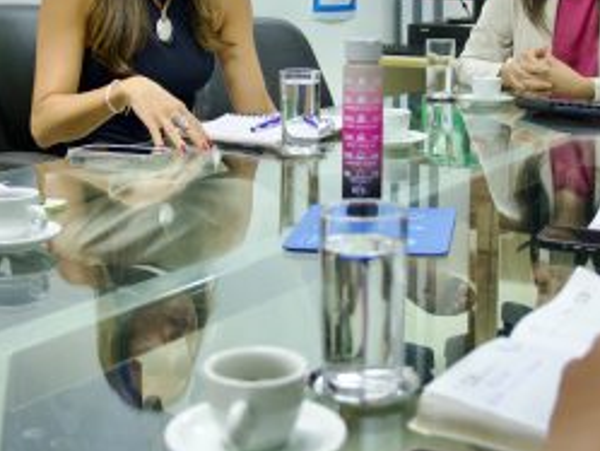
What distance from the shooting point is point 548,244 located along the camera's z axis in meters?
1.40

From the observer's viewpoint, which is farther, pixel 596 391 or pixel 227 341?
pixel 227 341

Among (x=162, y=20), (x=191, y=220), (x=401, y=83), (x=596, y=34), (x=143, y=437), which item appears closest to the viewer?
(x=143, y=437)

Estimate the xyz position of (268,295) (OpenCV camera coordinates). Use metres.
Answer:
(-0.03, 0.08, 1.25)

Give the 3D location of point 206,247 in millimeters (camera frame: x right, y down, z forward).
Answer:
(-121, 26, 1447)

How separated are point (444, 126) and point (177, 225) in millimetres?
873

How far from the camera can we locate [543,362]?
3.02 ft

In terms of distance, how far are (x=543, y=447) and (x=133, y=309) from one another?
0.59 meters

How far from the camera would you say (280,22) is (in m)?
3.23

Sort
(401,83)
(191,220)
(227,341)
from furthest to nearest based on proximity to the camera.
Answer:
(401,83)
(191,220)
(227,341)

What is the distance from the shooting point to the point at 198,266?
1367 mm

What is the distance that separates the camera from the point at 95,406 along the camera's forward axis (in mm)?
998

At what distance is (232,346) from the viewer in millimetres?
1107

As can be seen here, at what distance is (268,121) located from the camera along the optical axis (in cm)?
218

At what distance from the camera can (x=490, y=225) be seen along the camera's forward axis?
1.52m

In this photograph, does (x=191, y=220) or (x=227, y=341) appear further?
(x=191, y=220)

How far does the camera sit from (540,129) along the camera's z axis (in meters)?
2.23

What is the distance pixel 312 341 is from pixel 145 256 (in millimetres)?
398

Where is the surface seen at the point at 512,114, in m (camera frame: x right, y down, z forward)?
(0.48, -0.25, 2.42)

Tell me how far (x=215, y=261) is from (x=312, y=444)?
54 cm

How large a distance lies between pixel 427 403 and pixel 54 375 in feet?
1.21

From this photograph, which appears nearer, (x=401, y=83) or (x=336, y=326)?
(x=336, y=326)

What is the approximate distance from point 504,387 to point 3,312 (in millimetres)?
583
